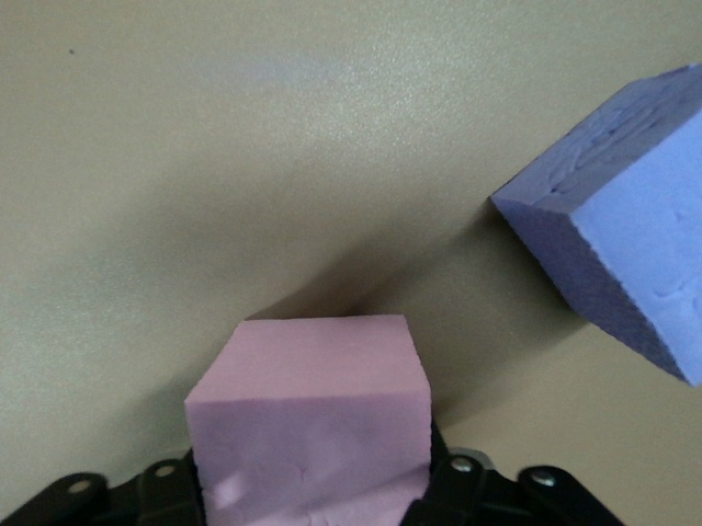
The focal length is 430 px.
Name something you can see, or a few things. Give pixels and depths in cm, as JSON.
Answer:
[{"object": "purple block", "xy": [627, 263], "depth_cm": 9.7}]

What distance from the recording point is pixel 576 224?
98 mm

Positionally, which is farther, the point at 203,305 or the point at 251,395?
the point at 203,305

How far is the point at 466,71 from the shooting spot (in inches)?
5.62

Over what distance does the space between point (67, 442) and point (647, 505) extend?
246mm

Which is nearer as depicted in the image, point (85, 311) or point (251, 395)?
point (251, 395)

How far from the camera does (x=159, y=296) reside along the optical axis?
0.519ft

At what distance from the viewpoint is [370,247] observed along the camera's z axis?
0.156 meters

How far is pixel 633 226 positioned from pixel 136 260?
15.5cm

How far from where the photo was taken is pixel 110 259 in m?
0.155

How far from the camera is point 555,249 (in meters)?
0.124

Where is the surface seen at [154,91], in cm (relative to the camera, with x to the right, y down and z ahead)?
(-6.7, -5.9, 14.3)

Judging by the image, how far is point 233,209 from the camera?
152 mm

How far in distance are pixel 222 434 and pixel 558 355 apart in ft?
0.421

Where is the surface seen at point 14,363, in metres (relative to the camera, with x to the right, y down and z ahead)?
(-0.131, 0.038, 0.163)

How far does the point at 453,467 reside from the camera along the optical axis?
0.360 ft

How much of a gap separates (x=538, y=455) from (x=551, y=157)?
0.121m

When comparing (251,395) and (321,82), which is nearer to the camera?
(251,395)
